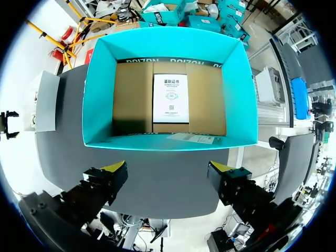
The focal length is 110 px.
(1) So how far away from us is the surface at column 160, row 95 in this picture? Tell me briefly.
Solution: Approximately 0.347m.
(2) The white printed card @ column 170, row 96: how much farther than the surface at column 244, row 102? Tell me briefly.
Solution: Depth difference is 0.100m.
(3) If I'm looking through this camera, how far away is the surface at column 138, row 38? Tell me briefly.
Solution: 0.227m.
